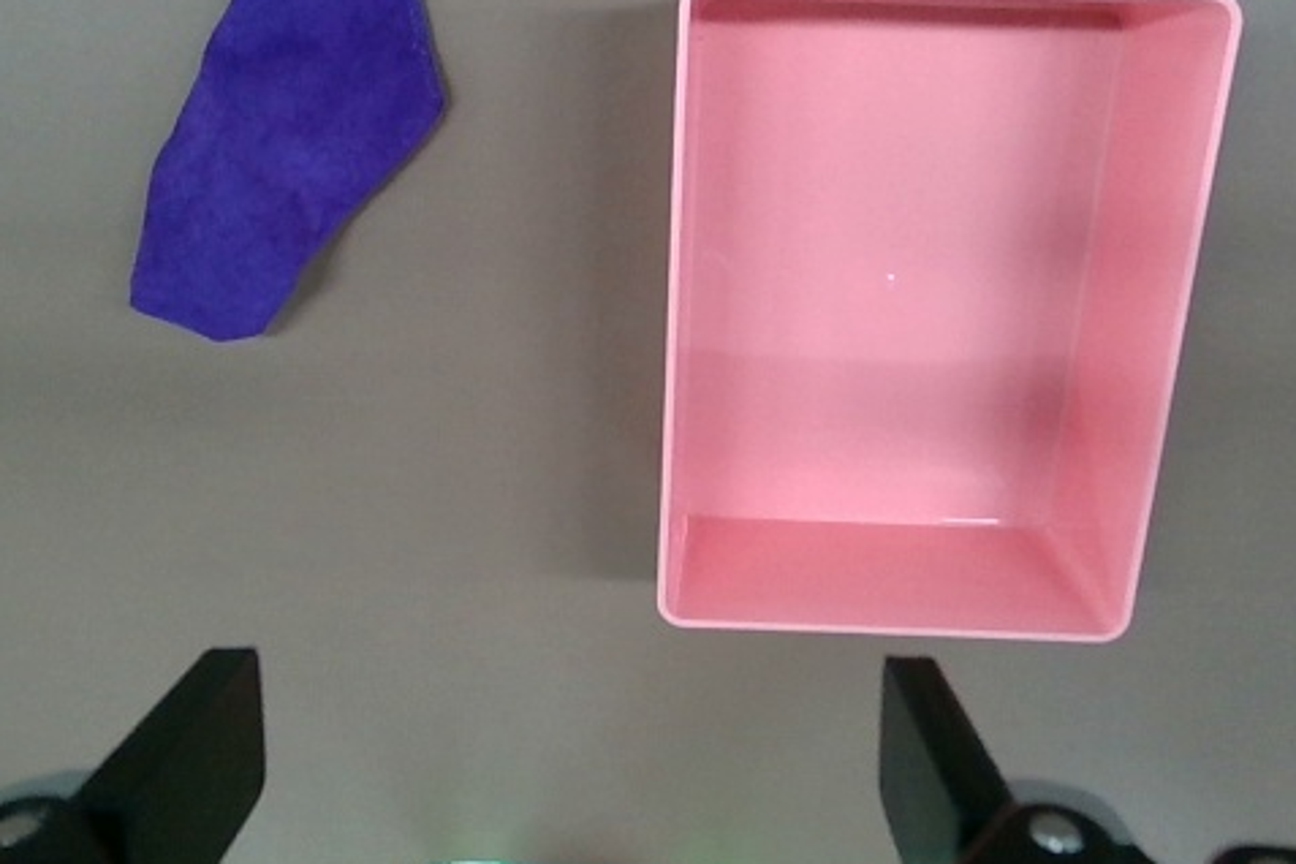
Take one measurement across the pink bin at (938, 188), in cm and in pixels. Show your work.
True size ≈ 25.6 cm
Edges: (672, 298), (1182, 318)
Apparent size = √((1182 - 672)² + (318 - 298)²) = 510 px
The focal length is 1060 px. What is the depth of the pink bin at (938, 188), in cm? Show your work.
Distance = focal length · true size / apparent size = 1060 · 25.6 / 510 = 53.2 cm
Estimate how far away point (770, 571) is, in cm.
57.6
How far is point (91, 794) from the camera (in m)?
0.11
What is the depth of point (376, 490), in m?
0.63
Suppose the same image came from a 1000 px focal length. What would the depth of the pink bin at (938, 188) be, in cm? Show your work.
Distance = focal length · true size / apparent size = 1000 · 25.6 / 510 = 50.2 cm
